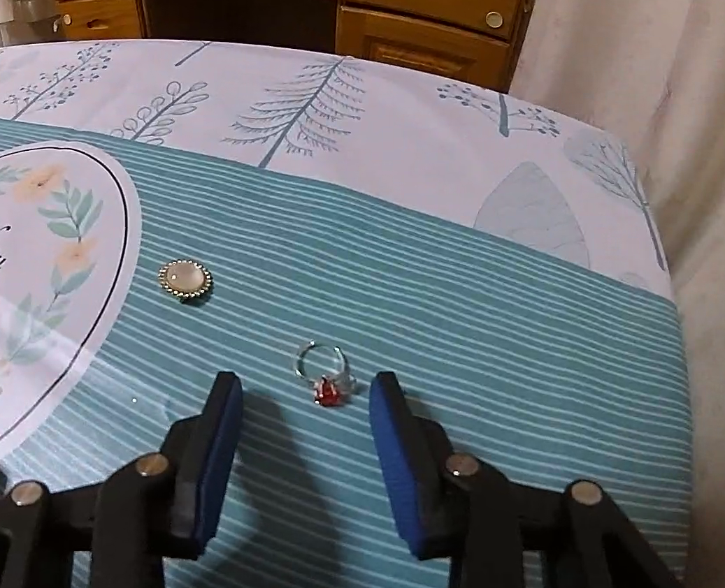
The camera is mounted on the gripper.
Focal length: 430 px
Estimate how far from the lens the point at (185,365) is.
It's 13.1 centimeters away.
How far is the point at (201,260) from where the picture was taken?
15.7 centimeters, roughly.
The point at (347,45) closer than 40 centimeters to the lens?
no
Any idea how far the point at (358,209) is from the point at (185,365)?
9.6 centimeters or so.
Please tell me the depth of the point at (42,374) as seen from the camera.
It's 11.9 centimeters away.
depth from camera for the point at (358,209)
18.0 centimeters or so.
